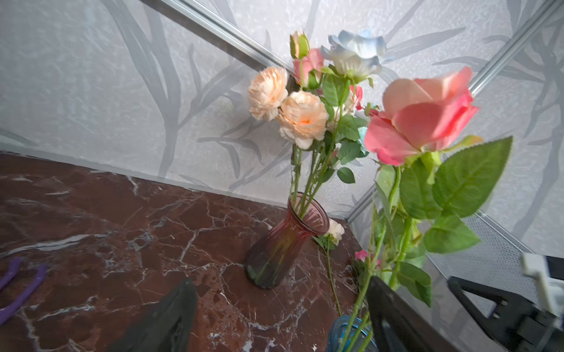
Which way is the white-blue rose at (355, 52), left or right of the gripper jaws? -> right
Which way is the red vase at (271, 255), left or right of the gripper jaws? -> left
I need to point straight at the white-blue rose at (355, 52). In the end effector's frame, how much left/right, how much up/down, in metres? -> 0.095 right, 0.106 up
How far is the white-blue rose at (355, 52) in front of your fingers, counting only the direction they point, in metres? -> 0.226
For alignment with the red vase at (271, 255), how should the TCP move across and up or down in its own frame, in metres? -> 0.021 left, 0.253 down
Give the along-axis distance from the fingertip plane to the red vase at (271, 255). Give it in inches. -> 9.7
